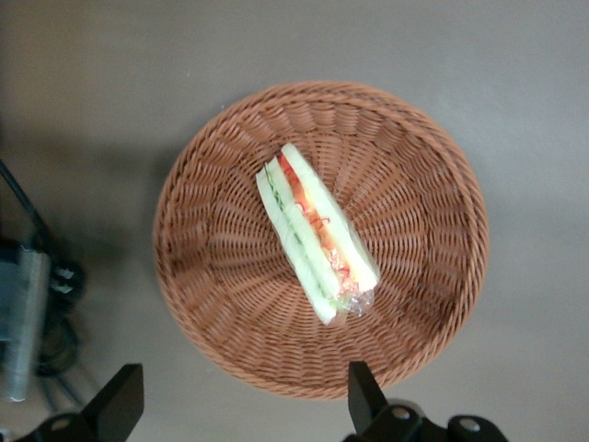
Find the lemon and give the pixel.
can't see any lemon
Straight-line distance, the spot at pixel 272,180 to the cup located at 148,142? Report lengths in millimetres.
no cup in this image
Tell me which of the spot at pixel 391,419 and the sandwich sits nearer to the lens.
spot at pixel 391,419
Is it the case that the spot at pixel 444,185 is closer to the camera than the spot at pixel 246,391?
yes
